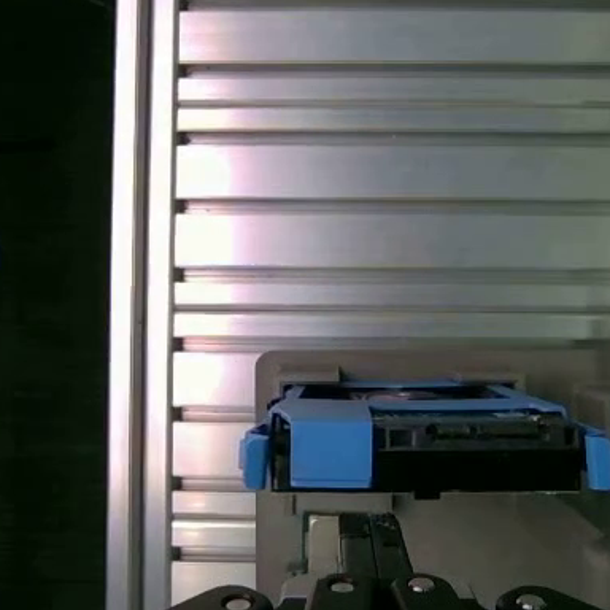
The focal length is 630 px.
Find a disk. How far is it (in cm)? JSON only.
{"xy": [428, 447], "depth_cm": 20.3}
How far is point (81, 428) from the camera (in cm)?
114.9
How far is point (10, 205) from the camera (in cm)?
117.0
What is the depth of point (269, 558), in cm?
34.5
